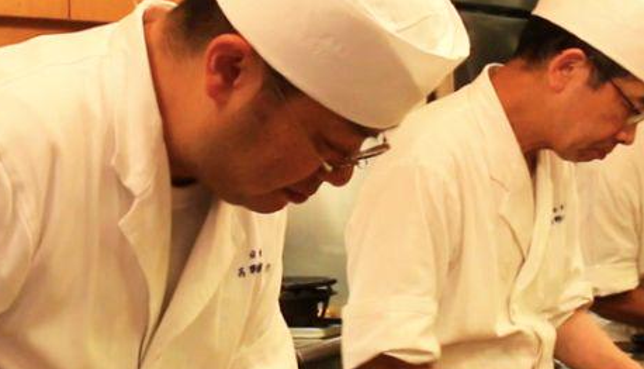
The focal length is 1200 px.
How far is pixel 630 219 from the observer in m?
3.14

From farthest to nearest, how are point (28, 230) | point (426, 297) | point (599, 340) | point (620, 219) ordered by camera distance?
point (620, 219) > point (599, 340) > point (426, 297) > point (28, 230)

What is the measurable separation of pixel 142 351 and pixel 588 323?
1.37 meters

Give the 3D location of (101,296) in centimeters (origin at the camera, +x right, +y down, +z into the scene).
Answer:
(-25, 13, 136)

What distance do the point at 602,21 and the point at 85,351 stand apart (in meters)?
1.37

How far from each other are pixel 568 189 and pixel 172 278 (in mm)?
1255

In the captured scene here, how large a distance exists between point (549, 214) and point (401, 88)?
3.71 feet

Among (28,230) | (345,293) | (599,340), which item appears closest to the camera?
(28,230)

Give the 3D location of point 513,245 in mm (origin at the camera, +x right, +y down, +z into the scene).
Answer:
(369, 117, 2297)

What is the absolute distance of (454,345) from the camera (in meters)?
2.20

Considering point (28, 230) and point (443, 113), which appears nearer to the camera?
point (28, 230)

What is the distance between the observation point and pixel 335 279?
4.09 m

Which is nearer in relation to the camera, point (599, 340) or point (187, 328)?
point (187, 328)

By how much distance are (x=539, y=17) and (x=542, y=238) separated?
44cm

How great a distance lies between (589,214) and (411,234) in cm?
119

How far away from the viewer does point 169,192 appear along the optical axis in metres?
1.37

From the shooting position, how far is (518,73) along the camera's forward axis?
7.74ft

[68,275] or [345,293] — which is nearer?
[68,275]

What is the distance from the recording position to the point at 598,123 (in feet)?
7.45

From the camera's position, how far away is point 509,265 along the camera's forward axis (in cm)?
228

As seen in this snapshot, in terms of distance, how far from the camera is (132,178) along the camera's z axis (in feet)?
4.31

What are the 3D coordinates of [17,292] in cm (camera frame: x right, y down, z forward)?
(-32, 11, 126)

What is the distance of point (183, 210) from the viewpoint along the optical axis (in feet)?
4.81
